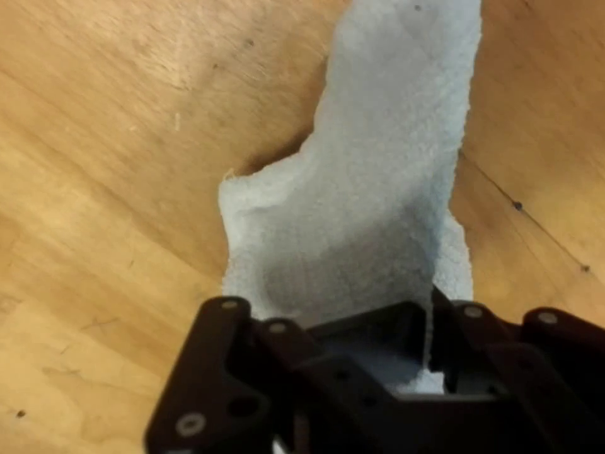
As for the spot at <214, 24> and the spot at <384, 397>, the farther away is the spot at <214, 24>.
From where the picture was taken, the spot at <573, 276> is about 11 in away.
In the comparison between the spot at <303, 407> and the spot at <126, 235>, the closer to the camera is the spot at <303, 407>.
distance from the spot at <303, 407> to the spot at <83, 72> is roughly 8 in
